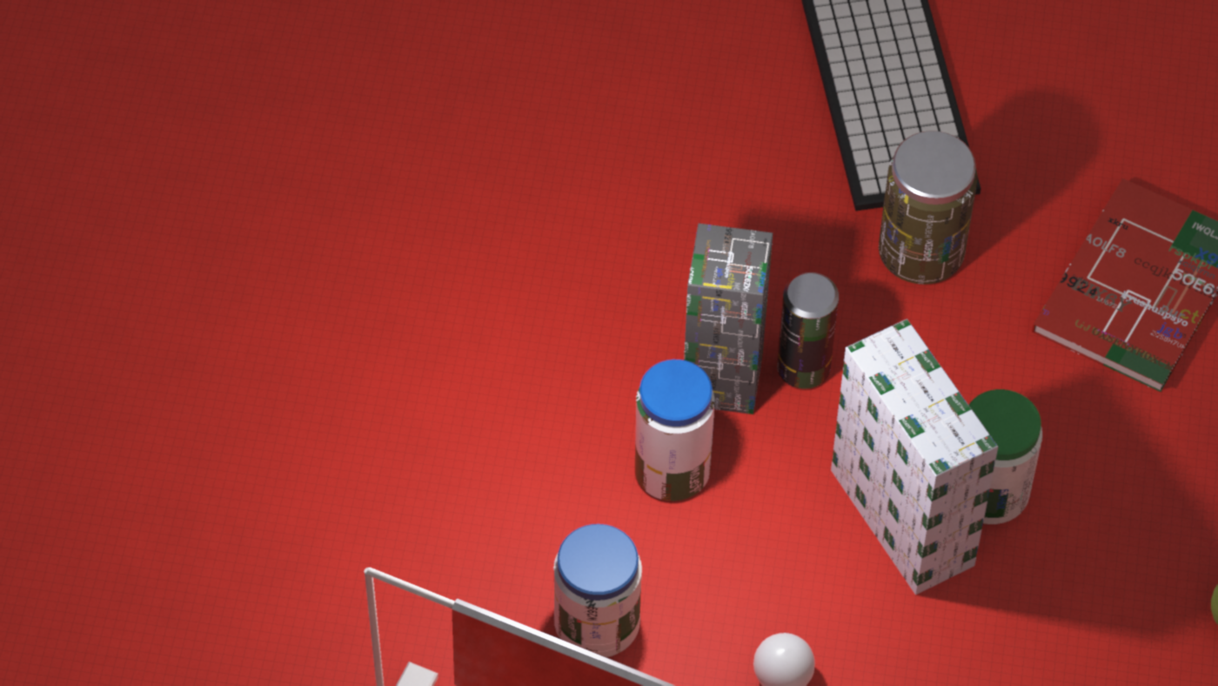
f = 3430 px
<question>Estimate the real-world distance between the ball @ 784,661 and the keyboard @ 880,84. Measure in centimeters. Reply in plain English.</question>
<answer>The direct distance between the ball @ 784,661 and the keyboard @ 880,84 works out to 70 cm.</answer>
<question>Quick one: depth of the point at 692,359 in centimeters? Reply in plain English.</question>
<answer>The z-distance from the camera to the point at 692,359 is 329 cm.</answer>
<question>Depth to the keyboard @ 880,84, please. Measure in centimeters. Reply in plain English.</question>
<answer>The distance between the lens and the keyboard @ 880,84 is 356 cm.</answer>
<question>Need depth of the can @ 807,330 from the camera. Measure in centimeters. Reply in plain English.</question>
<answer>The can @ 807,330 appears at a camera distance of 328 cm.</answer>
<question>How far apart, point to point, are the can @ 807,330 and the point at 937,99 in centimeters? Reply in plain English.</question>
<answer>Taking depth into account, the can @ 807,330 and the point at 937,99 are 39 cm apart.</answer>
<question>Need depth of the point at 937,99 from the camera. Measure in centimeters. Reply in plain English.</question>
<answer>The point at 937,99 has a depth from the camera of 355 cm.</answer>
